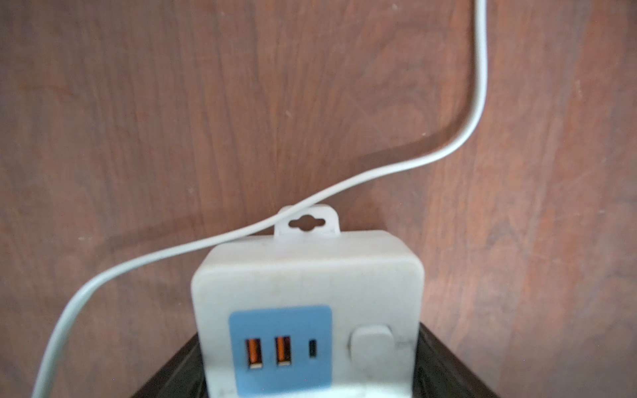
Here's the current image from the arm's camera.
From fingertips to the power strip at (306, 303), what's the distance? My estimate: 3.7 centimeters.
